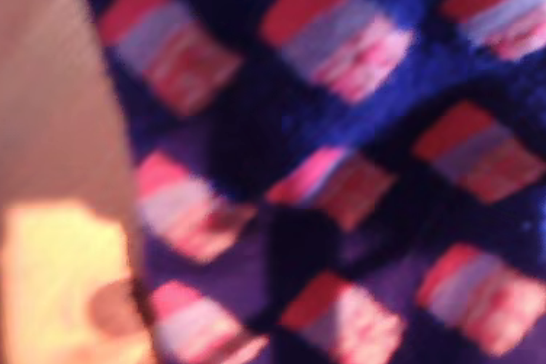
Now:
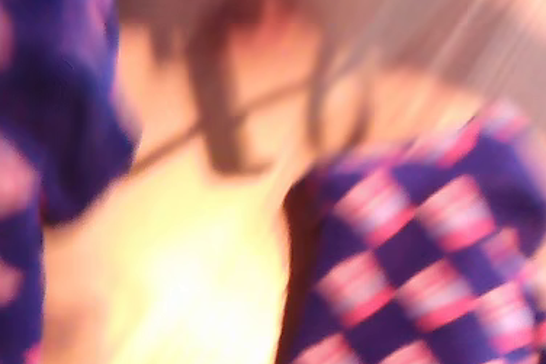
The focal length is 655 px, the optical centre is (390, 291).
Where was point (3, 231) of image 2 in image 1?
out of view
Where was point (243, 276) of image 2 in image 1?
out of view
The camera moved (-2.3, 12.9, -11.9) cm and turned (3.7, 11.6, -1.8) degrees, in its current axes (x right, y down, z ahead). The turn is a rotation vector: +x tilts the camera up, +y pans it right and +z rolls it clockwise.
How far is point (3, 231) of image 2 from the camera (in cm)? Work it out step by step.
Same point in image 1: out of view, so can't triangulate
Depth ≈ 17.6 cm
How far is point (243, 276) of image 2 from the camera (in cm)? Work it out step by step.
Same point in image 1: out of view, so can't triangulate
Depth ≈ 23.0 cm
